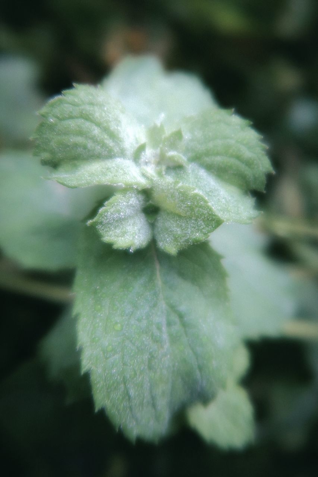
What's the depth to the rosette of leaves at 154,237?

around 11.4 cm

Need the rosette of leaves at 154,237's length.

around 7.0 cm

